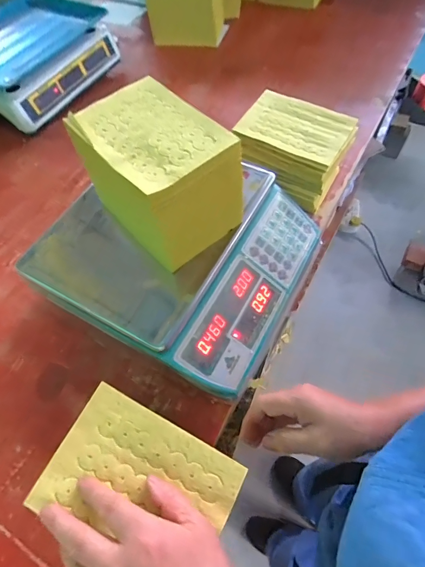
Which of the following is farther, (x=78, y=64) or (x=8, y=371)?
(x=78, y=64)

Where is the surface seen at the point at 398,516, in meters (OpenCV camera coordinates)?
(0.116, 0.145, 0.211)

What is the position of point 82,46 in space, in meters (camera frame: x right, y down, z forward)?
(-0.267, -0.489, 0.702)

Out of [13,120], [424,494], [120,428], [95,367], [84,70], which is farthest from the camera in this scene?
[84,70]

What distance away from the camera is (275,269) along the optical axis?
1.521ft

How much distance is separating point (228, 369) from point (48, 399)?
0.801 ft

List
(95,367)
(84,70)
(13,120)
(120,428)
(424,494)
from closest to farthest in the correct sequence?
1. (424,494)
2. (120,428)
3. (95,367)
4. (13,120)
5. (84,70)

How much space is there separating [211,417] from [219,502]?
13.5cm

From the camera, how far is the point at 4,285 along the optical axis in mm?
512

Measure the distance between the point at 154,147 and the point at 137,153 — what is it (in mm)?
19

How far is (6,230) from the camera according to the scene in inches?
23.53

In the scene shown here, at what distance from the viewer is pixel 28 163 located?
663 millimetres

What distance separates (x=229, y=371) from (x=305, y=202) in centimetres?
30.6

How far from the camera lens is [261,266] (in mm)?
457

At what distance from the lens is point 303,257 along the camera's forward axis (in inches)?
19.18

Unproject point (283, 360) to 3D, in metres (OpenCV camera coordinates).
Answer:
(0.285, 0.306, 1.351)

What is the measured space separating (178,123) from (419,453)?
0.364 metres

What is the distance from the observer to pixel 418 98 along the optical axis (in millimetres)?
1771

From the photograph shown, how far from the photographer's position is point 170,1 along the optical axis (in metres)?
0.766

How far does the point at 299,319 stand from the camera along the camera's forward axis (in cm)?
140.1

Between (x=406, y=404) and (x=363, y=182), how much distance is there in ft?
5.241

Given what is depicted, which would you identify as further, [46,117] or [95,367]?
[46,117]

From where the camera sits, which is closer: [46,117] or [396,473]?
[396,473]
